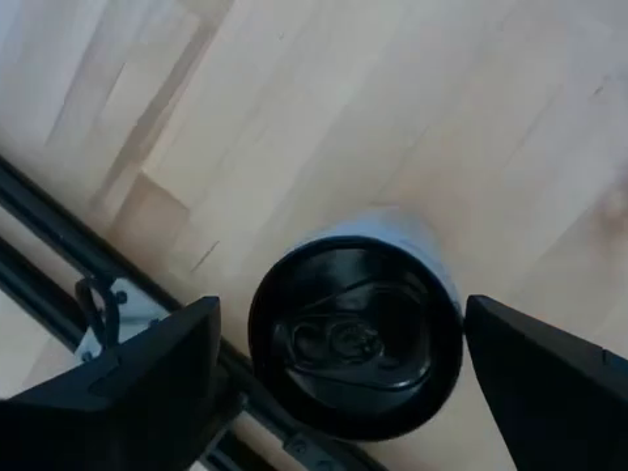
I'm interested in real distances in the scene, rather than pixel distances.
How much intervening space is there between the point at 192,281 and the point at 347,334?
8.27 inches

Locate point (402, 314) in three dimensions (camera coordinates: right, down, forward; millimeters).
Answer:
(20, 18, 97)

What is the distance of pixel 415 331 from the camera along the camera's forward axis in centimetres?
9.7

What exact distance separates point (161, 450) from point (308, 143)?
208mm

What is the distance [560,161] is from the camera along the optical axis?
0.23m

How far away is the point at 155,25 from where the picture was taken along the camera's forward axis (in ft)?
0.88

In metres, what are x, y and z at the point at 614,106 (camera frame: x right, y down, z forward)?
(0.153, -0.066, 0.221)

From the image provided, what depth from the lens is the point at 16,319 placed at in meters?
0.32

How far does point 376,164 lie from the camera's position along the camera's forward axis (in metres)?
0.25

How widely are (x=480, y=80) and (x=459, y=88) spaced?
0.01 meters

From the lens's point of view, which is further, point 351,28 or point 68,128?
point 68,128

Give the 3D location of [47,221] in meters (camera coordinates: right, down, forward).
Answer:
(-0.187, -0.010, 0.289)

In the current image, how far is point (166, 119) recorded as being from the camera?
0.28 metres

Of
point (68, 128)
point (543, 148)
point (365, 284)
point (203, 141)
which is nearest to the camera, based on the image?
point (365, 284)

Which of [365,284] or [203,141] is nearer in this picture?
[365,284]

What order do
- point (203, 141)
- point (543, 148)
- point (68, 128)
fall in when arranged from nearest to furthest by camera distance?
point (543, 148), point (203, 141), point (68, 128)

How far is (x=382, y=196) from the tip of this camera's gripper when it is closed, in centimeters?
15.2

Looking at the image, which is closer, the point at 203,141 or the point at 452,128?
the point at 452,128

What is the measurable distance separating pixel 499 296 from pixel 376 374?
173 mm

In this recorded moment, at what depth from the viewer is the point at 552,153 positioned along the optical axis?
230 mm

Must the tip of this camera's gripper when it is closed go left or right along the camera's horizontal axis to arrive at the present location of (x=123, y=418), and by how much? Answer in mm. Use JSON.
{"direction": "left", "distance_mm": 34}

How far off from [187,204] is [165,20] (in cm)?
11.8

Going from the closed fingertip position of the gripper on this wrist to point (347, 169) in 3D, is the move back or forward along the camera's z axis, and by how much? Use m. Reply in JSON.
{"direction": "forward", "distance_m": 0.144}

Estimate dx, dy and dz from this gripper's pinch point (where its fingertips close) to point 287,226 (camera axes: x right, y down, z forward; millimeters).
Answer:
(-23, -26, 158)

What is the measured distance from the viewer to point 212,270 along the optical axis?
28.3cm

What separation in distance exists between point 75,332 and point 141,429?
268mm

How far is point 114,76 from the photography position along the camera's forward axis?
0.28 meters
